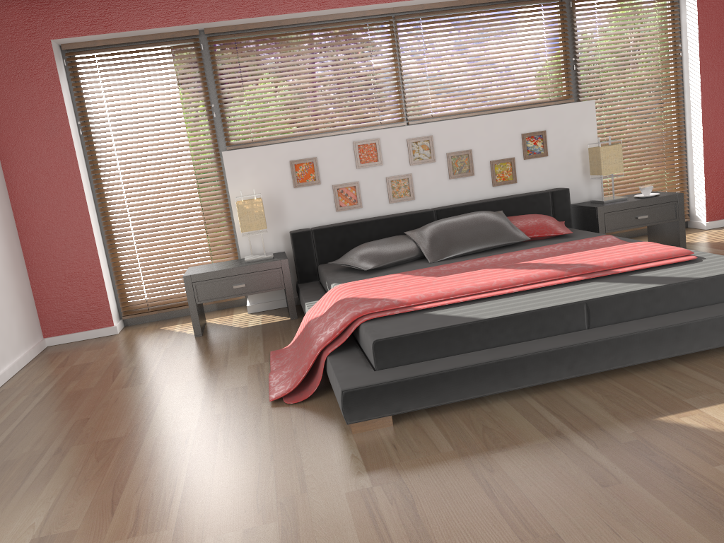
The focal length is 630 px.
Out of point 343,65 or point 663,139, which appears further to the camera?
point 663,139

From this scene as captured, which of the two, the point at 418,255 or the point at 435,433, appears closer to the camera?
the point at 435,433

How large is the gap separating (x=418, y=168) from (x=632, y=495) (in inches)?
131

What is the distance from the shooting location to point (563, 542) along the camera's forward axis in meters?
1.60

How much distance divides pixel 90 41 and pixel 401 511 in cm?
407

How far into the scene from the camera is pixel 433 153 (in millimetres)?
4745

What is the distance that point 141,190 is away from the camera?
15.4ft

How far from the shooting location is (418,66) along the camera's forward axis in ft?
16.1

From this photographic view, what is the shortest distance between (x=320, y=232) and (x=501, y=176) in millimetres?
1500

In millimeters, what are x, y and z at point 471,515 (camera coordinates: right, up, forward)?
(309, -690, 1771)

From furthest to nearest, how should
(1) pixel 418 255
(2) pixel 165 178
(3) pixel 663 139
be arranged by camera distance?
1. (3) pixel 663 139
2. (2) pixel 165 178
3. (1) pixel 418 255

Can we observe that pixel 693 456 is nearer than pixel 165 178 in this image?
Yes

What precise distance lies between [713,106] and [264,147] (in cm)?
372

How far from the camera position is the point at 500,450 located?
2116 mm

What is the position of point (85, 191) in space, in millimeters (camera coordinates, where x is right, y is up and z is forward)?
(-1981, 574, 4487)

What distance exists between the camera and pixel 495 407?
8.04 ft

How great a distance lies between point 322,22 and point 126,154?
1.77 m

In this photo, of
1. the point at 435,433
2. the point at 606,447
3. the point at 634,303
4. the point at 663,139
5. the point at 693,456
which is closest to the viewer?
the point at 693,456

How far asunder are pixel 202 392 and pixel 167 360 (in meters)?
0.76

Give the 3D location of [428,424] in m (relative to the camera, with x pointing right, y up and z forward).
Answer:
(0.25, -0.58, 2.39)

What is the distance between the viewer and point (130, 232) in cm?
474

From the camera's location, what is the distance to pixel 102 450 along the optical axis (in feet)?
8.48

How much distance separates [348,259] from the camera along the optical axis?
4.08 meters
